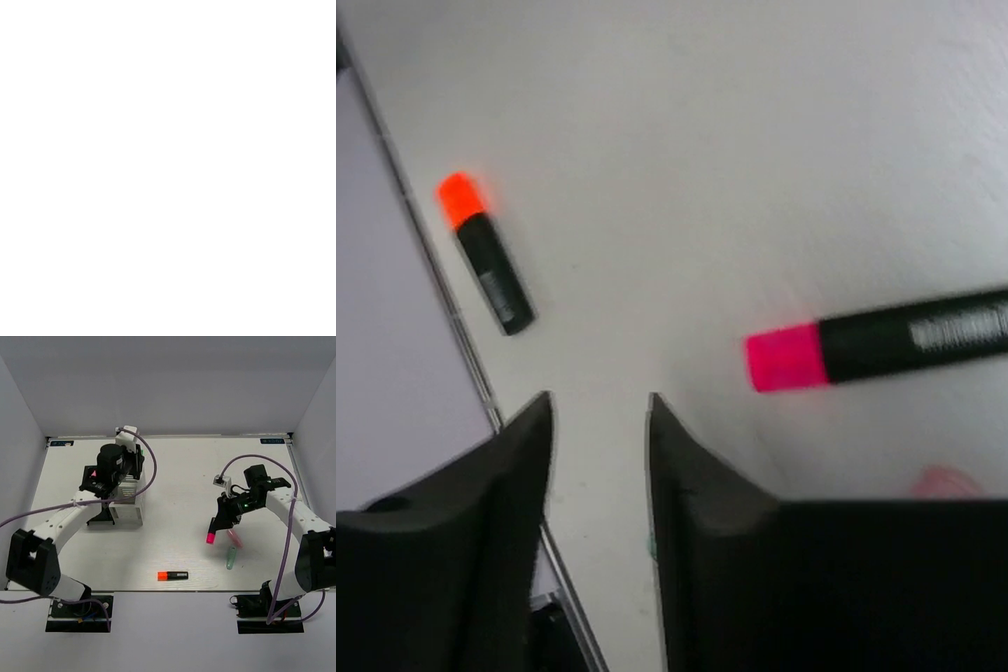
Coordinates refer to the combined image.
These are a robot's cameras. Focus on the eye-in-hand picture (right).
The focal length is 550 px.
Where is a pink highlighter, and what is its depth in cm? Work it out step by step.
Pixel: (889, 341)
Opposite edges: (888, 307), (899, 372)
Size in pixels = sqrt((899 - 888)^2 + (372 - 307)^2) = 66 px
True size: about 2.5 cm
Distance = focal length * true size / size in pixels = 550 * 2.5 / 66 = 20.8 cm
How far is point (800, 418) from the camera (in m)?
0.24
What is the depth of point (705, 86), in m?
0.25
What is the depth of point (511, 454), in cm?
10.1
